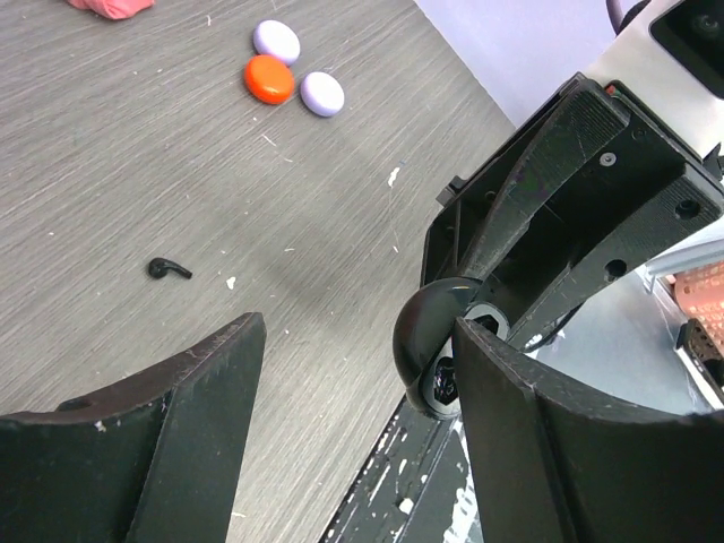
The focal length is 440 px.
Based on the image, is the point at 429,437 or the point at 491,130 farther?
the point at 491,130

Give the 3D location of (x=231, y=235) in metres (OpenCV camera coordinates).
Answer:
(-0.113, -0.032, 0.384)

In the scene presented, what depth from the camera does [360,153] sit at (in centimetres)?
49.4

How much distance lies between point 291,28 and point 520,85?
37.3 centimetres

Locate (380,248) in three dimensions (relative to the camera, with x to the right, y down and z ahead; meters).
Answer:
(0.019, -0.026, 0.469)

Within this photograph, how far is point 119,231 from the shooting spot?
0.336 meters

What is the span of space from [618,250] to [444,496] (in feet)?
1.072

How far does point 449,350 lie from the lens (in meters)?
0.153

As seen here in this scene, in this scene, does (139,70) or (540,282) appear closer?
(540,282)

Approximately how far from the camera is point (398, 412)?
0.420 meters

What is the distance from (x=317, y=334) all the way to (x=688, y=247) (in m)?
0.685

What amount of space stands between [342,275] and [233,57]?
24.5 cm

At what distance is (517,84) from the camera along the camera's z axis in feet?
2.229

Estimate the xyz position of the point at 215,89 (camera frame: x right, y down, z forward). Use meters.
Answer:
(-0.139, -0.174, 0.419)

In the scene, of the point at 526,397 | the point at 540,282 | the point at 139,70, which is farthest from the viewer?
the point at 139,70

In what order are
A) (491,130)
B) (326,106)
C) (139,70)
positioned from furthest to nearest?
(491,130)
(326,106)
(139,70)

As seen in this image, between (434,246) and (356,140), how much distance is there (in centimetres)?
31.3

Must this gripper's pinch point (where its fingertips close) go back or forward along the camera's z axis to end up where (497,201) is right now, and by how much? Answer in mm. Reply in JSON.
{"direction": "forward", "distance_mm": 26}

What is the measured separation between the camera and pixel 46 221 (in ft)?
1.023

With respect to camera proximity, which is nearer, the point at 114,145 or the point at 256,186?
the point at 114,145

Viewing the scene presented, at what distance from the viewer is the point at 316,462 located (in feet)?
1.193

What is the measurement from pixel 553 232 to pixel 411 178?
1.106 ft

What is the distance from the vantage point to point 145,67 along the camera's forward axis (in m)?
0.387

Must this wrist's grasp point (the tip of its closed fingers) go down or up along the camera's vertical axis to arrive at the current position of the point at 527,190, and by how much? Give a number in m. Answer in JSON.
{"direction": "up", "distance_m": 0.049}

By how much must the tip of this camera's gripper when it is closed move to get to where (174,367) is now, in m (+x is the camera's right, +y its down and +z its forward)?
(-0.038, 0.003, -0.054)

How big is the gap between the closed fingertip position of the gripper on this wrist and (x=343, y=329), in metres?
0.268

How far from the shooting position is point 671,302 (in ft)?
2.594
